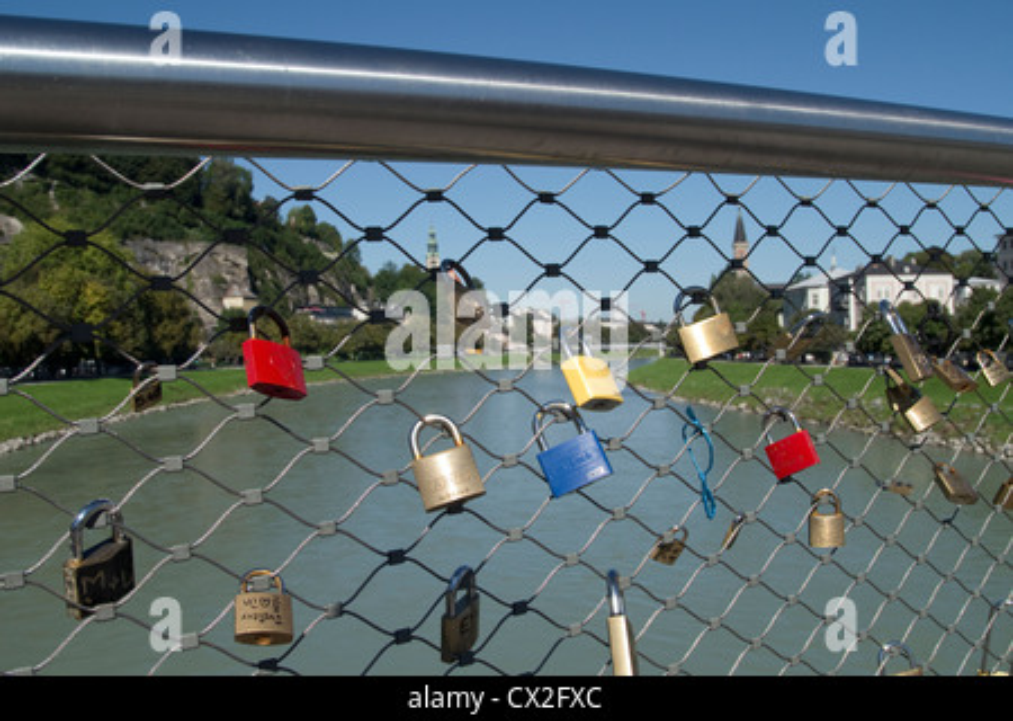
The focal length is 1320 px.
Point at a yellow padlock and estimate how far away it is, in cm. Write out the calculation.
Pixel: (588, 379)
Edge pixels: (561, 334), (611, 408)
Size in pixels = √((611 - 561)² + (408 - 334)²) = 89 px
Physical size ≈ 6.0 cm
Depth = focal length × physical size / size in pixels = 1320 × 6.0 / 89 = 89.0 cm
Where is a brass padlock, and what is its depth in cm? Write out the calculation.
Pixel: (97, 562)
Edge pixels: (91, 613), (104, 499)
Size in pixels = √((104 - 91)² + (613 - 499)²) = 115 px
Physical size ≈ 6.9 cm
Depth = focal length × physical size / size in pixels = 1320 × 6.9 / 115 = 79.2 cm
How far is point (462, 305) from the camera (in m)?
0.900
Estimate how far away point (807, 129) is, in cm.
80.0
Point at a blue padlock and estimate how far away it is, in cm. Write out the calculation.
Pixel: (570, 454)
Edge pixels: (550, 404), (584, 485)
Size in pixels = √((584 - 550)² + (485 - 404)²) = 88 px
Physical size ≈ 5.8 cm
Depth = focal length × physical size / size in pixels = 1320 × 5.8 / 88 = 87.0 cm
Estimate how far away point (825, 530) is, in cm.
109.5
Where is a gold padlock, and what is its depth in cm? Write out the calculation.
Pixel: (620, 632)
Edge pixels: (611, 571), (626, 674)
Size in pixels = √((626 - 611)² + (674 - 571)²) = 104 px
Physical size ≈ 6.0 cm
Depth = focal length × physical size / size in pixels = 1320 × 6.0 / 104 = 76.2 cm
